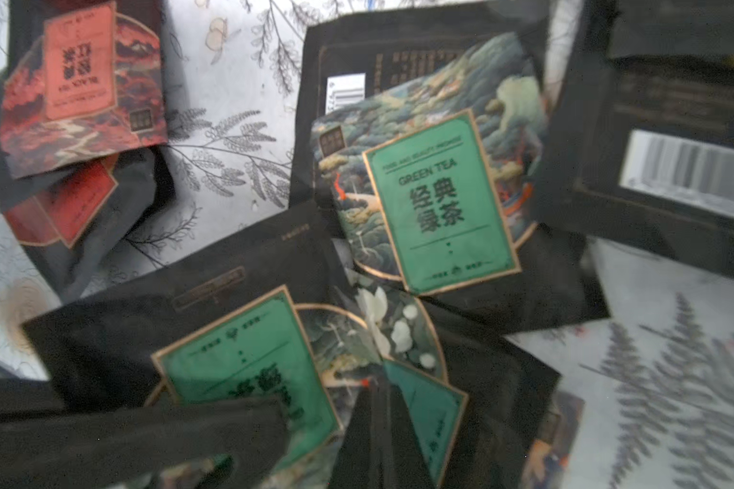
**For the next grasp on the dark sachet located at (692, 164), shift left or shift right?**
right

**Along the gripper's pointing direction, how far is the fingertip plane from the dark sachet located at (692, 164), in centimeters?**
roughly 2.2 cm

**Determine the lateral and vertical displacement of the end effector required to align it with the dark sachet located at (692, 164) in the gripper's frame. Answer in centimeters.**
8.4 cm right and 6.1 cm up

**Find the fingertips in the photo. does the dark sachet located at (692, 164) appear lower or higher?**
higher

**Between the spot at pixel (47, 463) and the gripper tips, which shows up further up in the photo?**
the gripper tips

